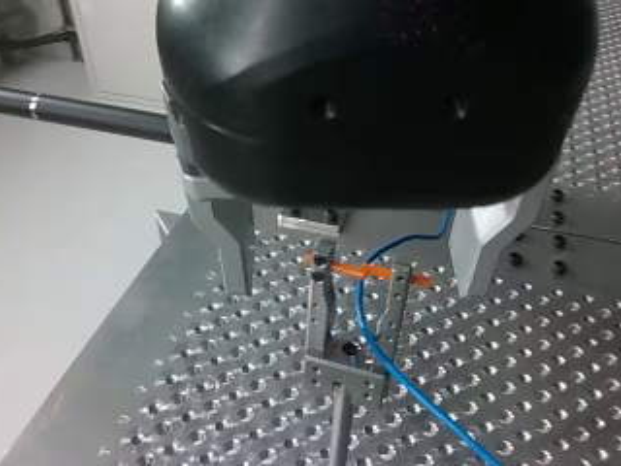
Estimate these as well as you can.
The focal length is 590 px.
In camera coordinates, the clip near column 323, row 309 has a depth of 0.195 m.
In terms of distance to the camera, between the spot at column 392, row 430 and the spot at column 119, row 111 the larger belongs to the spot at column 119, row 111.
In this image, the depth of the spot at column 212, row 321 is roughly 0.380 m.
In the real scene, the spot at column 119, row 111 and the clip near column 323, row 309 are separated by 0.519 m, point to point.
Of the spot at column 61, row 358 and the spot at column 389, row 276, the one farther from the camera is the spot at column 61, row 358.
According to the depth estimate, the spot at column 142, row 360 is 0.356 m from the camera.
